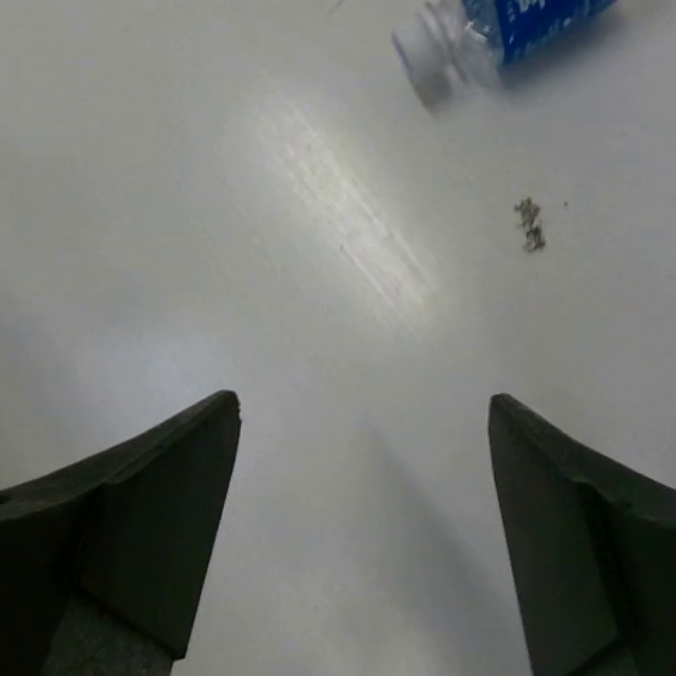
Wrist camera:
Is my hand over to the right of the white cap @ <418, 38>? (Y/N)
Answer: N
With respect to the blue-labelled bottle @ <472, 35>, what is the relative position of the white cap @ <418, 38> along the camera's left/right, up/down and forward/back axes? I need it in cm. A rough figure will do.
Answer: 3 centimetres to the left, then 1 centimetre down, then 2 centimetres back
